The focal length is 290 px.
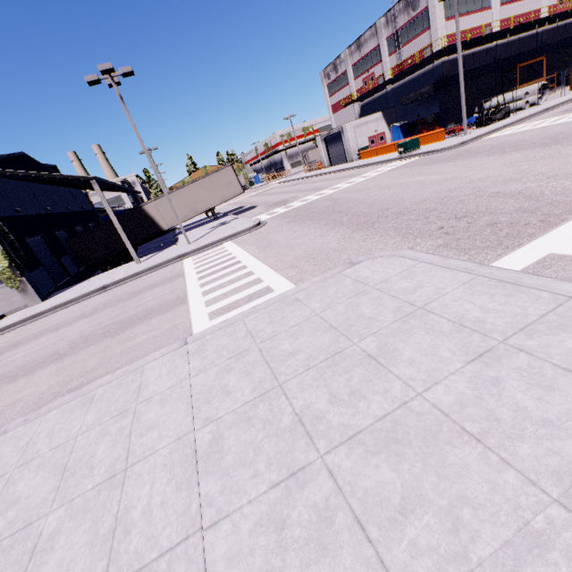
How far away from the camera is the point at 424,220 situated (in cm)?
902

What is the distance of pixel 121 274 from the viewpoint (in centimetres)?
1667

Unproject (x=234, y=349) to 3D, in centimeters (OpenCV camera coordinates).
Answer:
(-94, 115, 522)

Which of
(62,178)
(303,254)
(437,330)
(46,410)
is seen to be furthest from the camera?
(62,178)

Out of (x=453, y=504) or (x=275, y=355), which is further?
(x=275, y=355)

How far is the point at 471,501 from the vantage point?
84.6 inches

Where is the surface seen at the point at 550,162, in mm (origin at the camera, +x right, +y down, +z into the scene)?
(9530, -4467, 10320)

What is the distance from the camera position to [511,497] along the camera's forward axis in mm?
2098

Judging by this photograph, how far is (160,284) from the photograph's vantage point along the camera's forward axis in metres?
12.6

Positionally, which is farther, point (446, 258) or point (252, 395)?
point (446, 258)

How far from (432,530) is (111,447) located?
12.9ft

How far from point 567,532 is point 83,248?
29.4m

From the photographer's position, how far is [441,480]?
2334 mm

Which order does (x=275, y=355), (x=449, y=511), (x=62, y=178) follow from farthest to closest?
(x=62, y=178) > (x=275, y=355) > (x=449, y=511)

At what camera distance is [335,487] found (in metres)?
2.54

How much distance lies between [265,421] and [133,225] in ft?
85.0

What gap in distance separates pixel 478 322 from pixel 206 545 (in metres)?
3.95

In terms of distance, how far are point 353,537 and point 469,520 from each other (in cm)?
85

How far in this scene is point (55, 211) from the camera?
24984mm

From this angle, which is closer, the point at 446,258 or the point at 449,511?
the point at 449,511

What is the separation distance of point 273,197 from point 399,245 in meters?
27.7

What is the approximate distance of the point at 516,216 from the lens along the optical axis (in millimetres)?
7082

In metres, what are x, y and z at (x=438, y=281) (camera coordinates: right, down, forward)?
(2.70, -0.09, 5.06)
